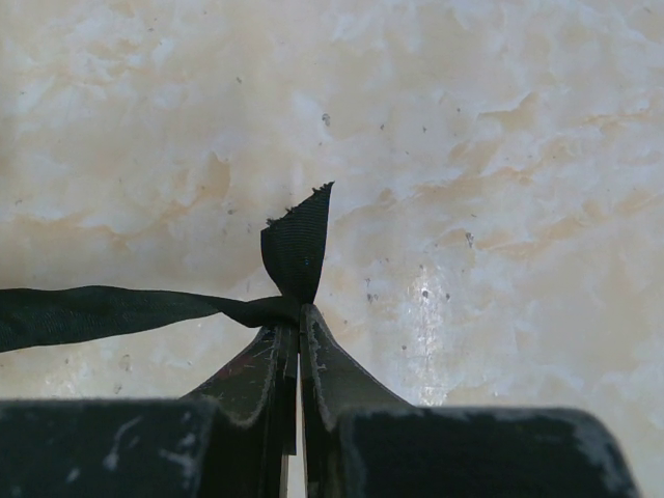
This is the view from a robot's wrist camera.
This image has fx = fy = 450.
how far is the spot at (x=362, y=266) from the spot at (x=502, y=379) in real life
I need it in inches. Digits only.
3.2

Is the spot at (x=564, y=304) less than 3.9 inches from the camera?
No

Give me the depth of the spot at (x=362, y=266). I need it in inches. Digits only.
8.0

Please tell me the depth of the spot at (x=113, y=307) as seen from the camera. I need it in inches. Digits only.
7.8

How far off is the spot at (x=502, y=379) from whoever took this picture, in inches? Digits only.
8.0

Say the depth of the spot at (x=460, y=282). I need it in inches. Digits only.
8.0

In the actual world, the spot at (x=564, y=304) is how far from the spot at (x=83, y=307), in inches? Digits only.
8.5

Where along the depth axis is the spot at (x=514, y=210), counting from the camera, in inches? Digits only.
8.1

